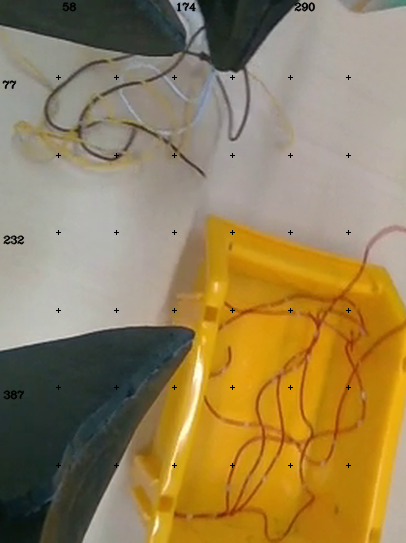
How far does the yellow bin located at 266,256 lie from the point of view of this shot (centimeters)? About 34.8 centimetres.
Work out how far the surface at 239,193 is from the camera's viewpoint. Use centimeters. About 39.0 centimetres.
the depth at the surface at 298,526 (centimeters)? About 36.9 centimetres.
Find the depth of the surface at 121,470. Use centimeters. About 37.0 centimetres.
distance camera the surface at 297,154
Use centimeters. About 40.1 centimetres.
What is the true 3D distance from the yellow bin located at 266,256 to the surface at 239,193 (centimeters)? About 6.0 centimetres.
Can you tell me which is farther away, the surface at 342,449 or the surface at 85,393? The surface at 342,449.
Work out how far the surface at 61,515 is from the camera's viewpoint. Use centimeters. About 7.8 centimetres.
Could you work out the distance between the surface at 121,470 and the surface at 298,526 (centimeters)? About 10.7 centimetres.
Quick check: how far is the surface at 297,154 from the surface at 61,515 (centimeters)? About 34.9 centimetres.
